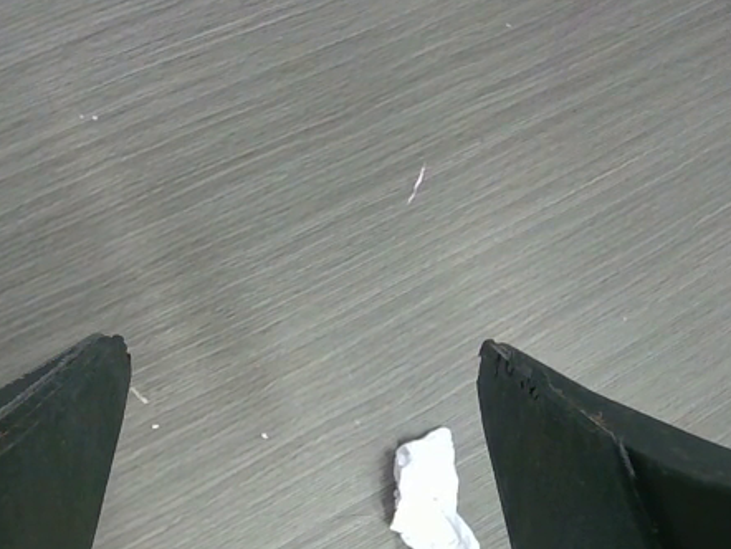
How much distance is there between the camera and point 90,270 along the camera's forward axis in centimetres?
31.8

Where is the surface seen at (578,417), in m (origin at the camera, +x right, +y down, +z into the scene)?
(0.031, 0.021, 0.098)

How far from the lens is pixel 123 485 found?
315 mm

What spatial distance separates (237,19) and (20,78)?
0.383ft

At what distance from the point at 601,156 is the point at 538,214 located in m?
0.055

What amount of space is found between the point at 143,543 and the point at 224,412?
0.075 m

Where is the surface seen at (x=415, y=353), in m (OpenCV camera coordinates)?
(0.027, 0.043, 0.357)

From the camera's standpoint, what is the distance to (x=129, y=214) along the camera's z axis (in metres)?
0.325

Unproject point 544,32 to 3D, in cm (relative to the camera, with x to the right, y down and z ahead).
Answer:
(10.6, -14.4, 39.2)

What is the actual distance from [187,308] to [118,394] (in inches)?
7.59

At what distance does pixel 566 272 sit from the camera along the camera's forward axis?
1.256ft

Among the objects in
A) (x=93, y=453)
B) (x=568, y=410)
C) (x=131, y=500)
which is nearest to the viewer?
(x=568, y=410)

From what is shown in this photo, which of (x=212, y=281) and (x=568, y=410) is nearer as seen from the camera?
(x=568, y=410)

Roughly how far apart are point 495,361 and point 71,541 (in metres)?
0.089

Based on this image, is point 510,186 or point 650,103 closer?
point 510,186

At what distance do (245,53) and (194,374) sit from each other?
173 mm

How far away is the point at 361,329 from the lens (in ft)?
1.149

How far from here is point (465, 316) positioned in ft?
1.199

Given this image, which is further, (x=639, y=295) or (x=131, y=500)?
(x=639, y=295)

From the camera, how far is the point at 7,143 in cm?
31.3

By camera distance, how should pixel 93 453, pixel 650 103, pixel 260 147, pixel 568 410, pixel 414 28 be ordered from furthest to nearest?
pixel 650 103, pixel 414 28, pixel 260 147, pixel 93 453, pixel 568 410

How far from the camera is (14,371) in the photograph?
30.6cm

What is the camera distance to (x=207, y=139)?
338 millimetres
